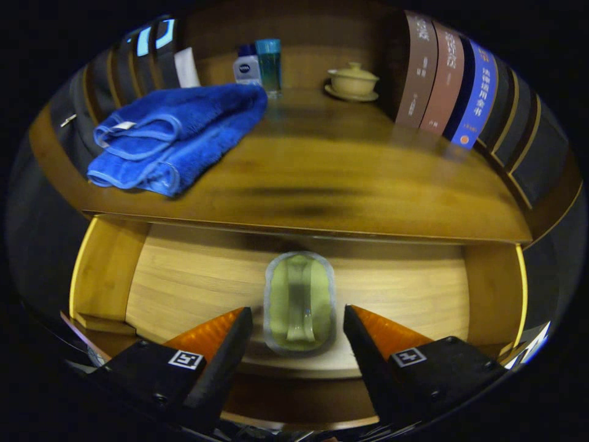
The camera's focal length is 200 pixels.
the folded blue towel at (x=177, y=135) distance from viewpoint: 5.0 in
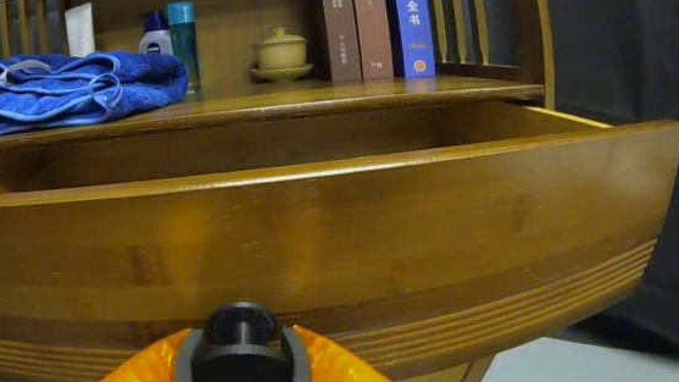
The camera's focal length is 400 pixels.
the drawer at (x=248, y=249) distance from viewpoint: 5.6 in
